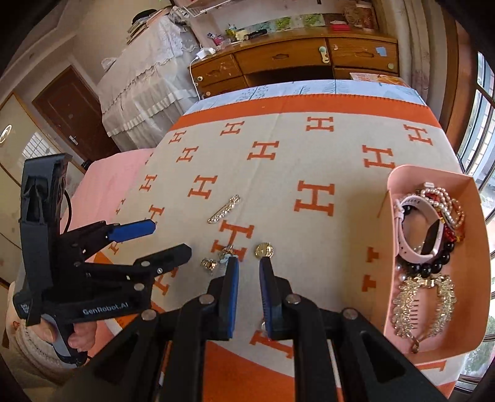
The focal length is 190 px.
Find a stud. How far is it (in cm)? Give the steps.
Location: (264, 250)
Endpoints: (254, 251), (273, 249)
Size in pixels = √((273 − 254)² + (251 − 249)²) = 19 px
Physical size ≈ 2.1 cm
Depth = focal length × physical size / size in pixels = 190 × 2.1 / 19 = 21.0 cm
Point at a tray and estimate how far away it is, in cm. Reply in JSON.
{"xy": [388, 241], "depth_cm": 12.5}
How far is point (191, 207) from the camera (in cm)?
27.9
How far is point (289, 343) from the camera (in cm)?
14.2
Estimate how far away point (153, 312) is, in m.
0.066
